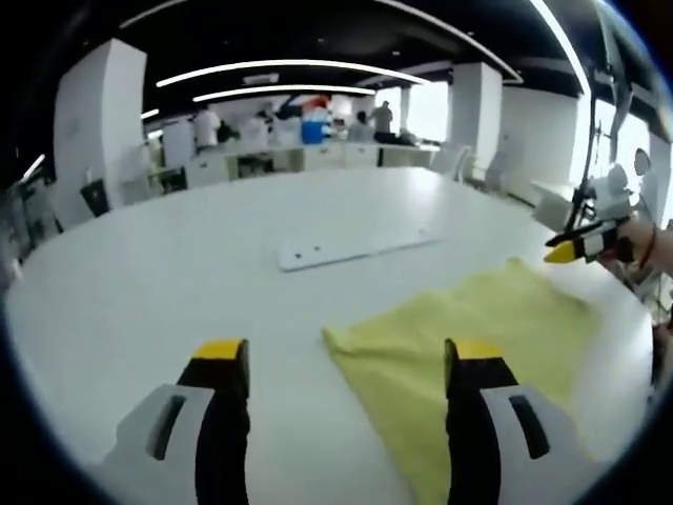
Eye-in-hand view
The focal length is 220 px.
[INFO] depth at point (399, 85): 4.83 meters.
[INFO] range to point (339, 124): 5.00 meters.
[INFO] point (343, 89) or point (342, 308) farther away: Point (343, 89).
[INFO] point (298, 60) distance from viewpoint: 3.43 meters.
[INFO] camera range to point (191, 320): 0.20 meters.
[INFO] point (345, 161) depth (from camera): 2.18 meters.
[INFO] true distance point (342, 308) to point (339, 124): 5.70 meters.
